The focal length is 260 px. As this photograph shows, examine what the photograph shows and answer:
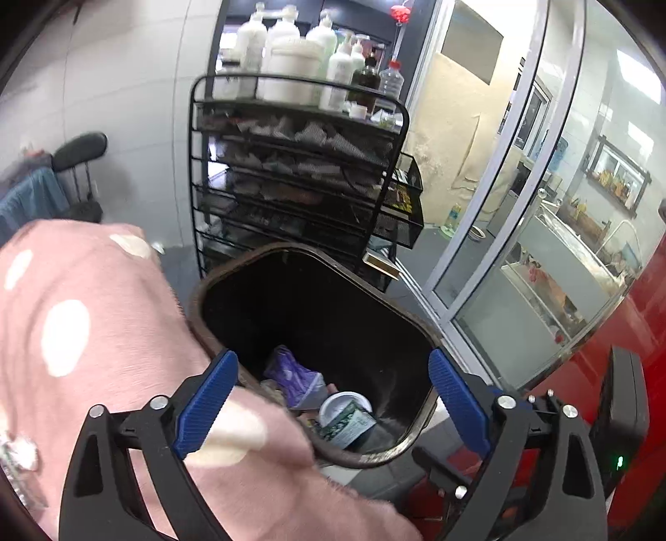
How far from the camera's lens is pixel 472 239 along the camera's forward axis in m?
1.070

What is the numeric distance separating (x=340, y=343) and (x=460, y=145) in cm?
167.0

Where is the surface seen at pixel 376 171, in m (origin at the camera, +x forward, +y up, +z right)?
(0.466, 0.210, 0.082)

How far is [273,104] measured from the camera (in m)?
0.410

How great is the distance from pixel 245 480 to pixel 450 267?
1253 millimetres

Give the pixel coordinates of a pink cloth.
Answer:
[104,333]

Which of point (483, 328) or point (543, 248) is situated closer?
point (543, 248)

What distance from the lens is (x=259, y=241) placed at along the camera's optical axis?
64.1 centimetres

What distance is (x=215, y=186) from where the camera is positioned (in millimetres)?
569

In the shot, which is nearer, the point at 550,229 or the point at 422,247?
the point at 550,229

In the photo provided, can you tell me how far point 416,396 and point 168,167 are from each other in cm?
124.1

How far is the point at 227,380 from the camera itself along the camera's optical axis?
98 mm

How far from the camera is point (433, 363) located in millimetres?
104

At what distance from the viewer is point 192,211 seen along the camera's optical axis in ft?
1.964

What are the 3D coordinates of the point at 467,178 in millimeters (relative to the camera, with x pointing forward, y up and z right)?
(1677, 777, 1028)

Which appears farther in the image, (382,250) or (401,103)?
(382,250)

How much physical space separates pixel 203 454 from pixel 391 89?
77.8cm

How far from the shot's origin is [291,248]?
377 mm
